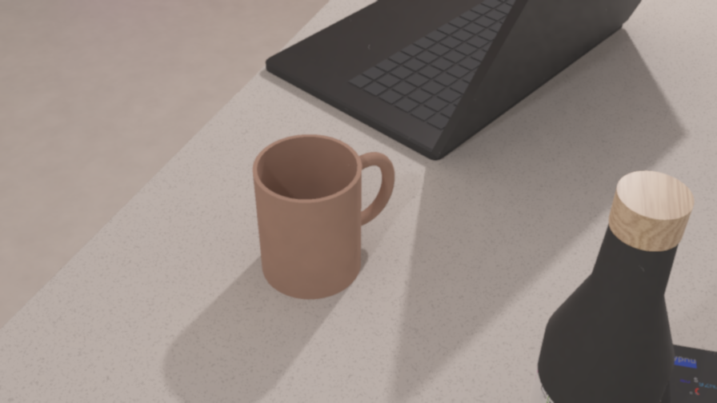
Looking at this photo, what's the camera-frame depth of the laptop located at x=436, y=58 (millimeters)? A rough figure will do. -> 828 mm
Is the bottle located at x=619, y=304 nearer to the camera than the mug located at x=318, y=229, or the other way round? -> the bottle
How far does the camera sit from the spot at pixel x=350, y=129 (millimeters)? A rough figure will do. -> 760 mm
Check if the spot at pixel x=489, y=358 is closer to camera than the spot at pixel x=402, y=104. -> yes
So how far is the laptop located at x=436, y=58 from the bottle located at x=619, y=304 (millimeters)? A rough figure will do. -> 503 mm
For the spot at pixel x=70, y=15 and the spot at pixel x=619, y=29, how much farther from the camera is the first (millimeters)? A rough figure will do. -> 1576 mm
